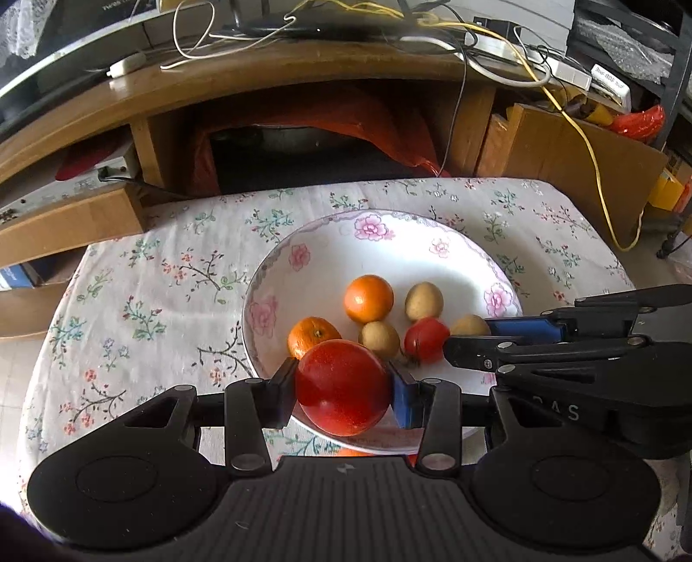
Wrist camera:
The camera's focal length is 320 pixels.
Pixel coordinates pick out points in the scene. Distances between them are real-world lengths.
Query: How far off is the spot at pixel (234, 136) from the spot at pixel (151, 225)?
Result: approx. 5.6 inches
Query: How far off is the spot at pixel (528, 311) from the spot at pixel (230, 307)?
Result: approx. 9.2 inches
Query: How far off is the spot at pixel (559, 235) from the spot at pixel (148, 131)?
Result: approx. 17.1 inches
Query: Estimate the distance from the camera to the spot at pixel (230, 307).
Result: approx. 9.0 inches
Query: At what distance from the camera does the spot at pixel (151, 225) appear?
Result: approx. 11.2 inches
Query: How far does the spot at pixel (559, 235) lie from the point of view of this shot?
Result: approx. 11.3 inches
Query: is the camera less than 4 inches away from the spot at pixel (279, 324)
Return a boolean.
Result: false
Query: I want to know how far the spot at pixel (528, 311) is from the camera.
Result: approx. 9.1 inches
